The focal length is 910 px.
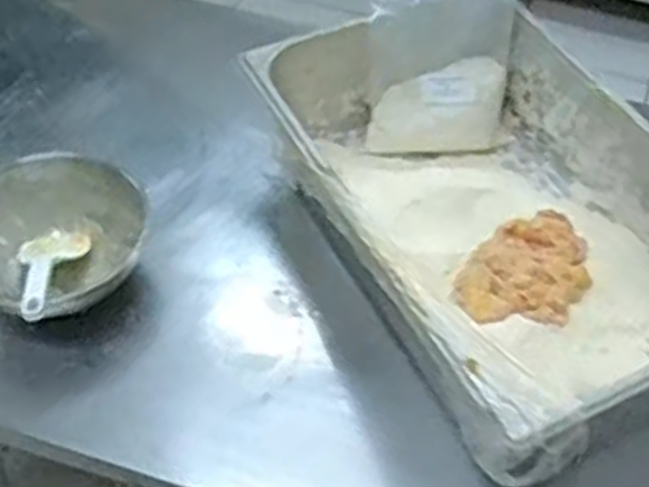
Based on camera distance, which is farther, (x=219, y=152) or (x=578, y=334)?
(x=219, y=152)

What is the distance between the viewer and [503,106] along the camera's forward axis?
3.590ft

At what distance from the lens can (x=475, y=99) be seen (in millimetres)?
1066

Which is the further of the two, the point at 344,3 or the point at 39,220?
the point at 344,3

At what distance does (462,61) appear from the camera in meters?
1.06

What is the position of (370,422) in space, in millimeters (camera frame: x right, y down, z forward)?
(45, 172, 878)

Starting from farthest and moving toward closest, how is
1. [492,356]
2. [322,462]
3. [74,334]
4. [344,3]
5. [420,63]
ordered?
[344,3]
[420,63]
[74,334]
[322,462]
[492,356]

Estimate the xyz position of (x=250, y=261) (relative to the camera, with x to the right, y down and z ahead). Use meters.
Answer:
(-0.080, 0.020, 1.018)

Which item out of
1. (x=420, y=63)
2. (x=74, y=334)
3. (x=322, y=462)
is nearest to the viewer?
(x=322, y=462)

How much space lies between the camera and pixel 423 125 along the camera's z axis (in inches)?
41.87

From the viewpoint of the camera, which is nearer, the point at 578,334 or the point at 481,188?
the point at 578,334

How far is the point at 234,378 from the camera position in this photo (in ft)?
3.06

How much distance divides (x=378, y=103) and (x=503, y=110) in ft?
0.52

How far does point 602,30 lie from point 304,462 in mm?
2048

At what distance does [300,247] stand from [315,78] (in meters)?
0.19

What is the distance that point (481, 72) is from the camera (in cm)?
106.8

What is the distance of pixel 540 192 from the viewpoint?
1057 mm

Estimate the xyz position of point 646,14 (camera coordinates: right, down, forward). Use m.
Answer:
(0.922, -0.656, 2.562)

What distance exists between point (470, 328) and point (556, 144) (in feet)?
1.31

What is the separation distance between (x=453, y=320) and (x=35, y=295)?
375mm

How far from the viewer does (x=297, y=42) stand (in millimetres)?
1009

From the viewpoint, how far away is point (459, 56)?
1.06 metres

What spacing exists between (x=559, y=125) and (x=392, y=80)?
0.664 ft
